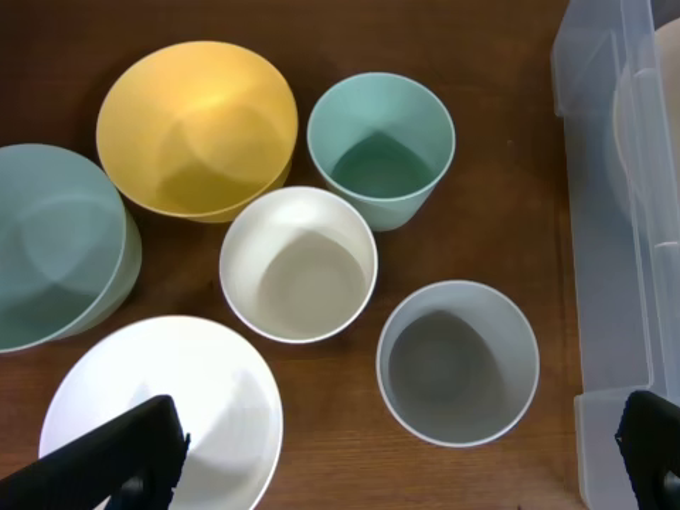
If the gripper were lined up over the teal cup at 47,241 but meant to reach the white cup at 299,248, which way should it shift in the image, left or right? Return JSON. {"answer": "right"}
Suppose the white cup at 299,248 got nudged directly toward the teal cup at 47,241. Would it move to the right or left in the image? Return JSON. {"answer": "left"}
